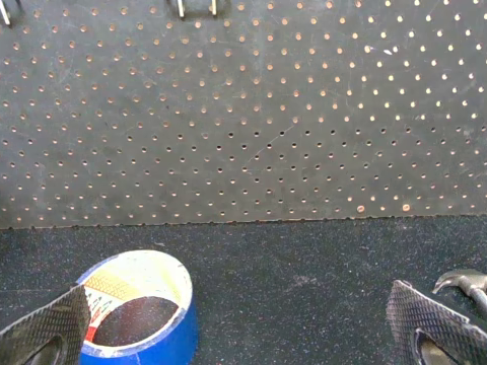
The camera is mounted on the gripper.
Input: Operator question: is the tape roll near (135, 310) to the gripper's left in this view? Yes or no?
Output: Yes.
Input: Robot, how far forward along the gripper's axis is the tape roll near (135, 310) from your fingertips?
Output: Around 0.123 m.
